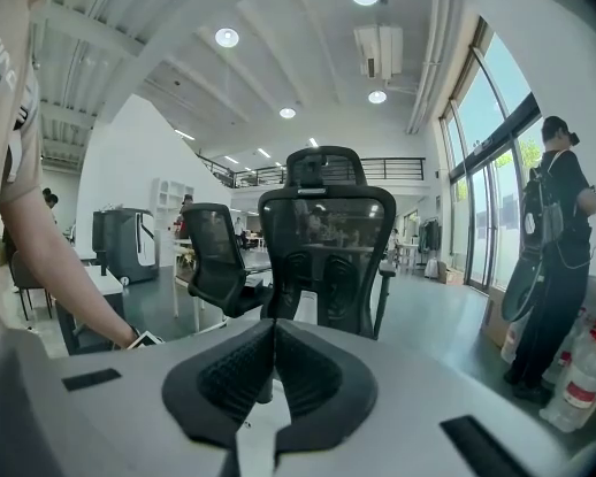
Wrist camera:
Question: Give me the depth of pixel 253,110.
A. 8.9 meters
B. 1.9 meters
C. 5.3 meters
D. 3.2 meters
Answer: C

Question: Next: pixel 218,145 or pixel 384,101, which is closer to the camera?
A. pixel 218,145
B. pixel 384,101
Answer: B

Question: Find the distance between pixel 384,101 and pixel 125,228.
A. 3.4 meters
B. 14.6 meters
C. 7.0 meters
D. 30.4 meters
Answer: C

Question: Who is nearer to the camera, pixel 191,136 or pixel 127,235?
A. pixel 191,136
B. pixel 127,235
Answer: B

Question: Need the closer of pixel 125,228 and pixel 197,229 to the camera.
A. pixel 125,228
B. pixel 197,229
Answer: B

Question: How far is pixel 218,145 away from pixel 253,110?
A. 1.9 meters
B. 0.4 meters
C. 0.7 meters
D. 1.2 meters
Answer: A

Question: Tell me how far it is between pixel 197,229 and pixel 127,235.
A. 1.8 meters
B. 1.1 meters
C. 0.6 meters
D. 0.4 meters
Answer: A

